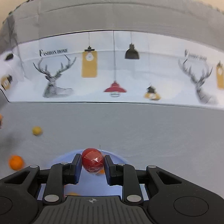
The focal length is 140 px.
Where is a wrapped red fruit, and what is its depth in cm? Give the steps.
Pixel: (92, 162)
Opposite edges: (92, 148), (92, 173)
Apparent size = 173 - 148 = 25 px
Real size ~ 2.7 cm
Depth = focal length * real size / apparent size = 140 * 2.7 / 25 = 15.1 cm
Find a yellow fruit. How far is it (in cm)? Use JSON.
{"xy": [37, 131], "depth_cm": 37.0}
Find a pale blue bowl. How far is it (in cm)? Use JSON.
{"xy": [117, 159], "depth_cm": 28.0}
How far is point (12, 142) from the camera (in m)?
0.36
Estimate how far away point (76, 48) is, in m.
0.50
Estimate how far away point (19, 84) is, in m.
0.55
